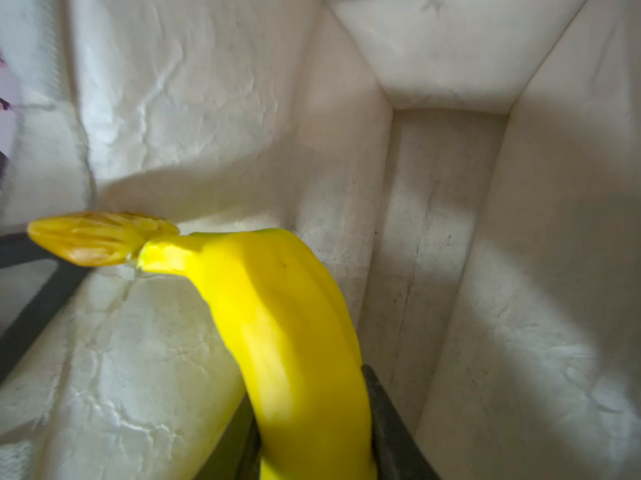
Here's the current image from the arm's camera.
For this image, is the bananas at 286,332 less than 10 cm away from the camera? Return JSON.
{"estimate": true}

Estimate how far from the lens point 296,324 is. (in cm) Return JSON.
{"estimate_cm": 6.9}

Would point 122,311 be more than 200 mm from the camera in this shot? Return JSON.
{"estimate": false}

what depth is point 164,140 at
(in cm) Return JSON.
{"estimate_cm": 10.4}

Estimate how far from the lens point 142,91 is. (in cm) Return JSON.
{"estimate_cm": 9.3}

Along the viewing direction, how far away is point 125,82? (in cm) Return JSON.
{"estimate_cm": 8.9}

